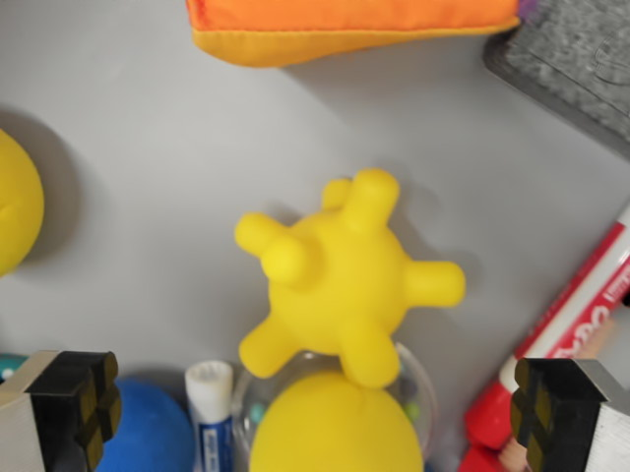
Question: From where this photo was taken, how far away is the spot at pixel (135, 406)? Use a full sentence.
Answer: The estimated depth of the spot at pixel (135, 406) from the camera is 18.1 cm.

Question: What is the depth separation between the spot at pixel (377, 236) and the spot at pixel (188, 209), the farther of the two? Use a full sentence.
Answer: The depth gap between the spot at pixel (377, 236) and the farther spot at pixel (188, 209) is 4.1 cm.

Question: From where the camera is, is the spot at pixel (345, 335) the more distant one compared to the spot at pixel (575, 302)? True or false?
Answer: false

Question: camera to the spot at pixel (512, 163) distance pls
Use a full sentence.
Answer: From the look of it, the spot at pixel (512, 163) is 18.6 cm from the camera.

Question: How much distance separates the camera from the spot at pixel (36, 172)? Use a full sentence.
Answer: The distance from the camera to the spot at pixel (36, 172) is 17.7 cm.

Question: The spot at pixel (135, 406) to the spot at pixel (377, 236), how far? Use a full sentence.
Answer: The vector from the spot at pixel (135, 406) to the spot at pixel (377, 236) has a length of 10.8 cm.

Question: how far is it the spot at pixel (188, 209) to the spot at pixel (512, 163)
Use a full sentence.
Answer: distance from the spot at pixel (188, 209) to the spot at pixel (512, 163) is roughly 12.3 cm

